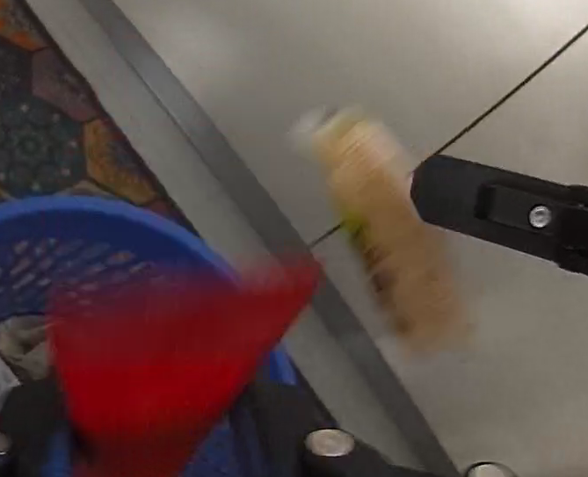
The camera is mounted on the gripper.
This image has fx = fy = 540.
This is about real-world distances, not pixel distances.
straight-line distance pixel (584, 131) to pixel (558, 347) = 0.189 m
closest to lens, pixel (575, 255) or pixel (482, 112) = pixel (575, 255)
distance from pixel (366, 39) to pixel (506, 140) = 0.138 m
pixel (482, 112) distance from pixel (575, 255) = 0.318 m
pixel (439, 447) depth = 0.577 m
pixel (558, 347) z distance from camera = 0.437 m
